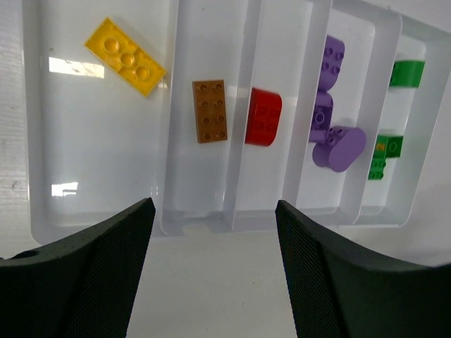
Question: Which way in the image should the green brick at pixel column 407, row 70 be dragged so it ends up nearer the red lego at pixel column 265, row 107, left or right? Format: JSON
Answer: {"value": "left"}

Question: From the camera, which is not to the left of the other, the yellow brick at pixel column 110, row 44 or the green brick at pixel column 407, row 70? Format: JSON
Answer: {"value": "the green brick"}

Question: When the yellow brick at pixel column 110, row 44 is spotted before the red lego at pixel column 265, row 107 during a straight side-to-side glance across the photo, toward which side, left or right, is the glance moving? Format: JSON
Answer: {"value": "right"}

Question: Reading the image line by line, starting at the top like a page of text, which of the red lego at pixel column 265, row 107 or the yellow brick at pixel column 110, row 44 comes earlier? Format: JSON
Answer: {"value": "the yellow brick"}

